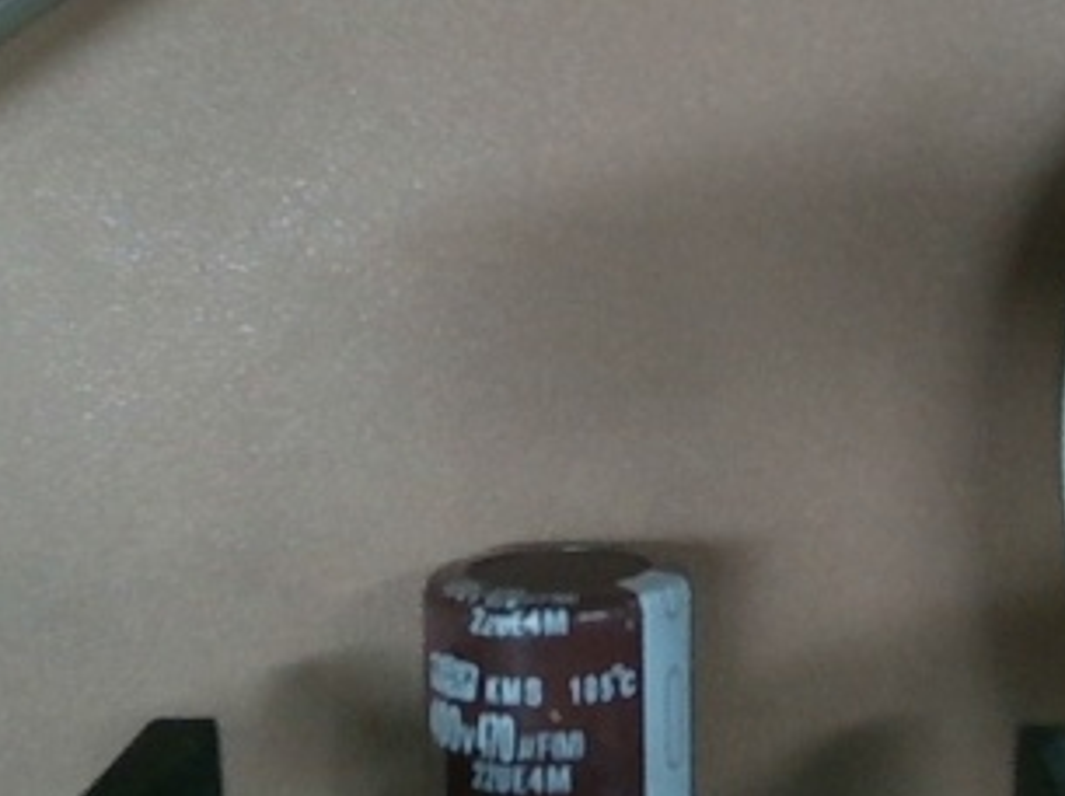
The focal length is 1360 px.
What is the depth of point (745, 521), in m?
0.167
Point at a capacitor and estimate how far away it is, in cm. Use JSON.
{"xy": [560, 780], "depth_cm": 13.9}
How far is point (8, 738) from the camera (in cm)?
16.6
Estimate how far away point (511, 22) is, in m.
0.165
